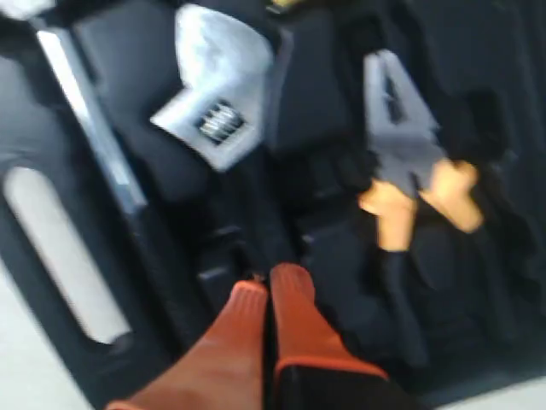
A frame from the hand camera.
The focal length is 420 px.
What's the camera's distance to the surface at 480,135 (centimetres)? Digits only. 13.2
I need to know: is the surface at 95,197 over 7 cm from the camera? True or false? True
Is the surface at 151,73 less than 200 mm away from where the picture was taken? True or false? True
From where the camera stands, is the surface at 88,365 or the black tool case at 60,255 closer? surface at 88,365
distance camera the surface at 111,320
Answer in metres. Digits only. 0.190
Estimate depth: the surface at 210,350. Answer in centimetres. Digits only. 7.6
